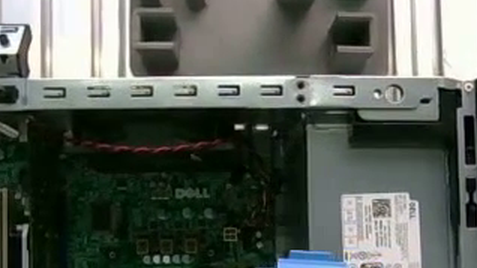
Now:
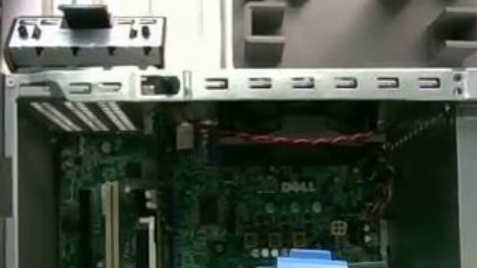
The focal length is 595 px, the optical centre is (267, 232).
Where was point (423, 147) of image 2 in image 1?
[294, 154]
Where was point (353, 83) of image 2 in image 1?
[193, 91]
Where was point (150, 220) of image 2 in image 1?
[24, 228]
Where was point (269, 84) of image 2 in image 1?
[107, 93]
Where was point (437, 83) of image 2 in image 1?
[279, 90]
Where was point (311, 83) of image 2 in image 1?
[149, 91]
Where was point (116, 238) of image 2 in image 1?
[5, 245]
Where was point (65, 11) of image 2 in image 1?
out of view
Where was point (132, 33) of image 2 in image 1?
out of view
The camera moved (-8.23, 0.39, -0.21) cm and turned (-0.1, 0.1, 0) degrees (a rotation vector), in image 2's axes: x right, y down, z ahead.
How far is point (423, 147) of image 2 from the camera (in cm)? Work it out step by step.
Same point in image 1: (294, 154)
Lens distortion: small
Without the rotation = (294, 154) rotated by (0.1, -0.1, 0) degrees = (293, 153)
Disparity in x = 293 − 423 = -130 px
Pixels from centre = 293 − 267 = 26 px
Depth = (focal length × move right − pixels from centre × move ahead) ÷ disparity = (595 × (-8.23) − 26 × (-0.21)) ÷ (-130) = (-4896.85 − (-5.46)) ÷ (-130) = -4891.39 ÷ (-130) = 37.6 cm
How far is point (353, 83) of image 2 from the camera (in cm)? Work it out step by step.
Same point in image 1: (193, 91)
Lens distortion: small
Without the rotation = (193, 91) rotated by (0.1, -0.1, 0) degrees = (192, 90)
Disparity in x = 192 − 353 = -161 px
Pixels from centre = 192 − 267 = -75 px
Depth = (focal length × move right − pixels from centre × move ahead) ÷ disparity = (595 × (-8.23) − (-75) × (-0.21)) ÷ (-161) = (-4896.85 − 15.75) ÷ (-161) = -4912.6 ÷ (-161) = 30.5 cm
